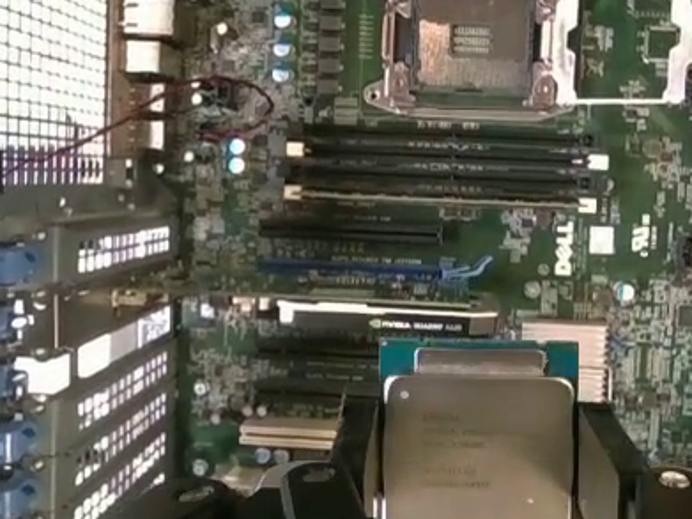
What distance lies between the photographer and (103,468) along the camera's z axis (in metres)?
0.30

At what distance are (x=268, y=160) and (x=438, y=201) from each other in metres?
0.09

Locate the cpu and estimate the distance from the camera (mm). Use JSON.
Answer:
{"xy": [475, 466], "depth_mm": 156}

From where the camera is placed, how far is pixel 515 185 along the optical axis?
13.20 inches

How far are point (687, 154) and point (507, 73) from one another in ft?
0.32

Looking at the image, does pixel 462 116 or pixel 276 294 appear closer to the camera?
pixel 276 294

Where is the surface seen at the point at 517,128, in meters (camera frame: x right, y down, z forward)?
(0.084, -0.064, 0.333)

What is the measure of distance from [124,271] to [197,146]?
0.260 feet

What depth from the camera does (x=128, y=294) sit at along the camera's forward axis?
0.991 ft

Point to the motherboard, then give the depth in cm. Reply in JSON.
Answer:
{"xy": [653, 225], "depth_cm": 33.0}

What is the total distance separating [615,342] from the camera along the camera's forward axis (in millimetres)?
340

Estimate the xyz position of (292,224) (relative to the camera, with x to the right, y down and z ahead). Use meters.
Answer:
(-0.025, -0.018, 0.350)

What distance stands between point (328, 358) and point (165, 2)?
0.19 meters

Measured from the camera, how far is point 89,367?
288 millimetres

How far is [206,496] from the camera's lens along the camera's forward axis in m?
0.11

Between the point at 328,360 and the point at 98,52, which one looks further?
the point at 328,360

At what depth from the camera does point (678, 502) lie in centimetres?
10.1

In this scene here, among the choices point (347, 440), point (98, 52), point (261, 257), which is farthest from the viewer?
point (261, 257)

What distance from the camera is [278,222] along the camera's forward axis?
0.35 metres
